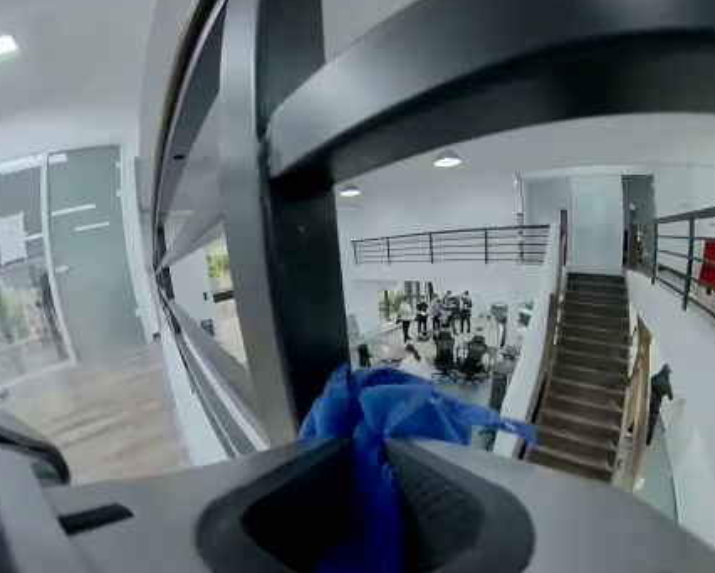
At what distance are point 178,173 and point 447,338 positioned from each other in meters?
6.416

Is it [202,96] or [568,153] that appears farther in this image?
[568,153]

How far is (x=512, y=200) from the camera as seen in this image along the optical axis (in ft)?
18.000

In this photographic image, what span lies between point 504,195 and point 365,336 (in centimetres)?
653.0

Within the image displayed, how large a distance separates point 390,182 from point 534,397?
6.361 meters

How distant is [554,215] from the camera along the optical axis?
5642mm

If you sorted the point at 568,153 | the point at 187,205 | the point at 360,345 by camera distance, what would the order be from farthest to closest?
the point at 360,345, the point at 187,205, the point at 568,153

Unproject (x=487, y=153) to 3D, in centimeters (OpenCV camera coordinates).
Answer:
(291.9, -307.5, 508.0)

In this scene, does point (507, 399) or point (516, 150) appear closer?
point (507, 399)

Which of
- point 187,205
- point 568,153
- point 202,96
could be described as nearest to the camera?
point 202,96

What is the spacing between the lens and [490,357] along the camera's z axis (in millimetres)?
5633

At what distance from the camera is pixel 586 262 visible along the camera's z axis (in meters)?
5.124

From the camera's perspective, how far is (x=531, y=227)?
4794mm

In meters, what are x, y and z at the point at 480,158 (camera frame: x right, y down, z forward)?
(2.832, -3.022, 5.262)

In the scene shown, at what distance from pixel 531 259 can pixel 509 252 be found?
0.535 metres

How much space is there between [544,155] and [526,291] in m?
2.986

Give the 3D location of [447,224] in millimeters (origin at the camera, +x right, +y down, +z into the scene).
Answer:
(2432, -1722, 6616)

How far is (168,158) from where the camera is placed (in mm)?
394

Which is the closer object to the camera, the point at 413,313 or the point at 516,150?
the point at 516,150

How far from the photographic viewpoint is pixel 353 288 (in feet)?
29.696

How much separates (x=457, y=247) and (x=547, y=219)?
8.872 feet

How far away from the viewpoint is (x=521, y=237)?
5246 mm

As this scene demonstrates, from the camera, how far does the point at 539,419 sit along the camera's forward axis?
2828 millimetres
